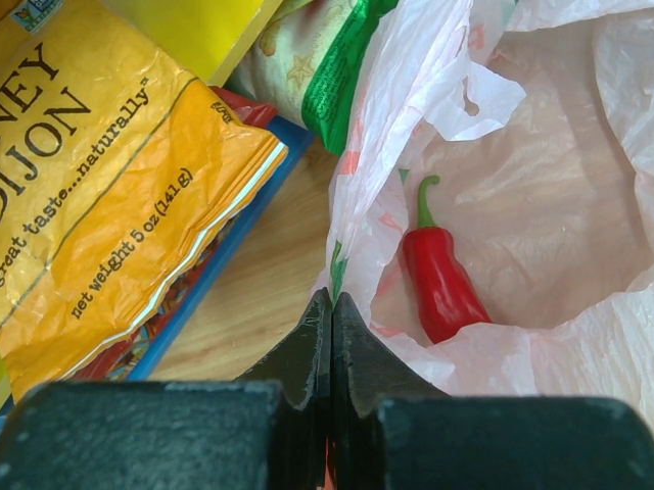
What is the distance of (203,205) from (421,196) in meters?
0.19

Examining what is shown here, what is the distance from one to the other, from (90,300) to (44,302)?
0.03m

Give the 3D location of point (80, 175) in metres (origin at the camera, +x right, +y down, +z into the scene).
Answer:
(-0.119, -0.034, 0.215)

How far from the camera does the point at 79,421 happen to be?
0.03 metres

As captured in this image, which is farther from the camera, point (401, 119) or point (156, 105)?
point (156, 105)

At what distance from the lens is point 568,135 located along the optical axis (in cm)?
32.5

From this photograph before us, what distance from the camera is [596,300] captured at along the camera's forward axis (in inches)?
11.80

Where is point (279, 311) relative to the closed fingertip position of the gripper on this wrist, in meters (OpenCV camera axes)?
(-0.041, 0.037, 0.219)

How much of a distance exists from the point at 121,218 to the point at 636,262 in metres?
0.32

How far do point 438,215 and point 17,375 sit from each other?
0.925ft

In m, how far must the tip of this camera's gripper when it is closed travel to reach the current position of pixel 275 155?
0.09

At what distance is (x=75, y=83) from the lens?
214mm

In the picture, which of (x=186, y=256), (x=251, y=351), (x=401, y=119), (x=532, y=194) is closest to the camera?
(x=401, y=119)

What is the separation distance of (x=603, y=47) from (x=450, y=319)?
0.23 m

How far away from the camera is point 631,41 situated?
0.31m

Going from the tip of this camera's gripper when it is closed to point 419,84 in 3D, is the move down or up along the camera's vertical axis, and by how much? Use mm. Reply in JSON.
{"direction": "up", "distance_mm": 74}

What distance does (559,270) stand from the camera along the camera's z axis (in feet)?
1.02

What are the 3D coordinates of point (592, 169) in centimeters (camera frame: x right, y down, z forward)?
(19.3, -5.5, 31.6)

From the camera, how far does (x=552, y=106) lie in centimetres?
33.0

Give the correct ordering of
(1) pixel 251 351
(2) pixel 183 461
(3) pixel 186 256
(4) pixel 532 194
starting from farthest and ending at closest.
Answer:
(1) pixel 251 351, (4) pixel 532 194, (3) pixel 186 256, (2) pixel 183 461

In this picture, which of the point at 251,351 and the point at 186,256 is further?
the point at 251,351

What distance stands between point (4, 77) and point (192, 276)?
0.18 metres

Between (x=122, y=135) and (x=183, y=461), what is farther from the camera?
(x=122, y=135)

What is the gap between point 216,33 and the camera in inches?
10.18

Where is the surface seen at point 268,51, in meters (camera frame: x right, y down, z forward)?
(-0.038, -0.126, 0.289)

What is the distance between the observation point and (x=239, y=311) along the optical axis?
37.9 cm

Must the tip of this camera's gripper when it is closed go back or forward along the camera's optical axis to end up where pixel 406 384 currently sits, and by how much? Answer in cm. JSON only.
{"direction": "back", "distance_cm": 7.3}
